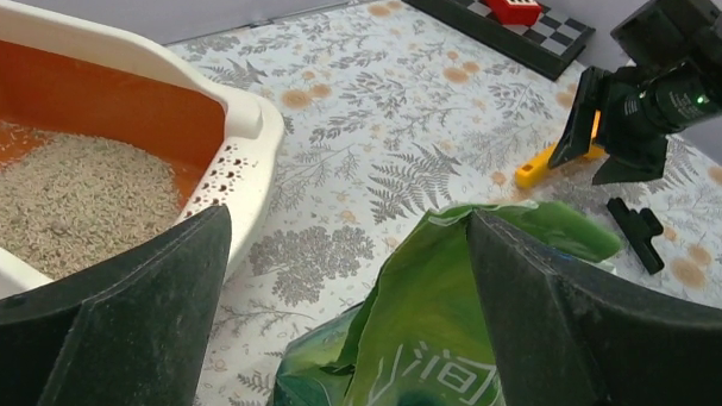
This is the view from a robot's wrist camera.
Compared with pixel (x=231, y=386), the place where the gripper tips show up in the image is higher.
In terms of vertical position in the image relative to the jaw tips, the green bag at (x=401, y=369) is further down.
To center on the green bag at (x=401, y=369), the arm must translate right.
